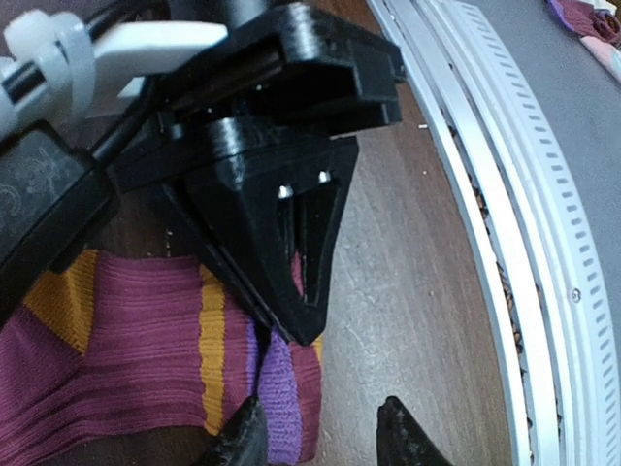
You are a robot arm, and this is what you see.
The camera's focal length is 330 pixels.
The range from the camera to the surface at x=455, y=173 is 0.182 m.
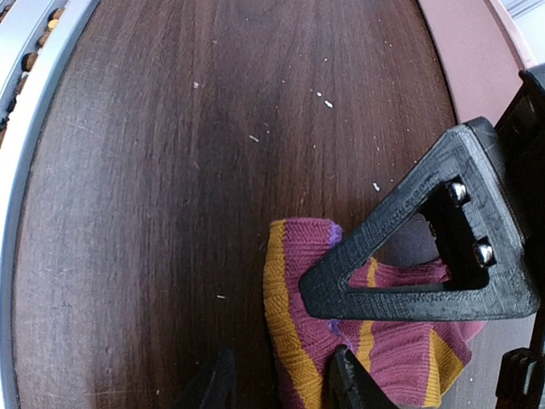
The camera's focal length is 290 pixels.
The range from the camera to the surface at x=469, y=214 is 0.074 m.
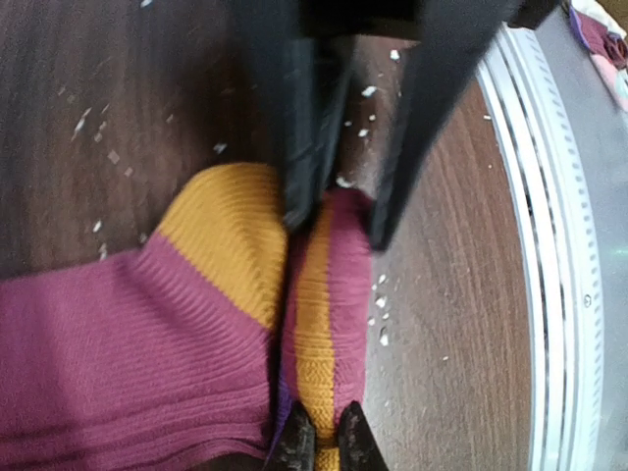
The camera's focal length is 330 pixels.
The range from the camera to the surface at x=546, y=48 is 0.234 m.
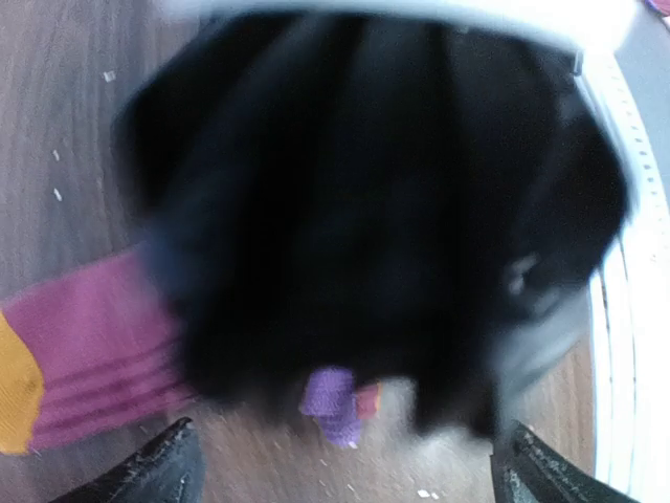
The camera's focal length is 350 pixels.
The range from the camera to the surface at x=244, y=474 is 0.134 m.
